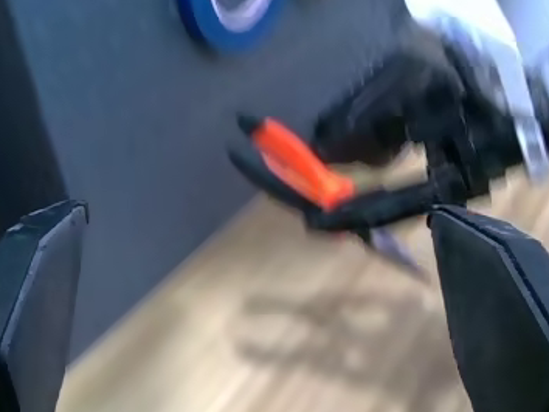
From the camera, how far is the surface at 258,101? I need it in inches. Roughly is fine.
19 in
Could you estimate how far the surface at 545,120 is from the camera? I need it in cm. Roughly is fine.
30 cm
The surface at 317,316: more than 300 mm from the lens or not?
yes
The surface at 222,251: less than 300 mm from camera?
no
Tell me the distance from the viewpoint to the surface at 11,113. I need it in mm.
168 mm
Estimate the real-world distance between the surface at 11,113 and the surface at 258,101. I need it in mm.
334 mm
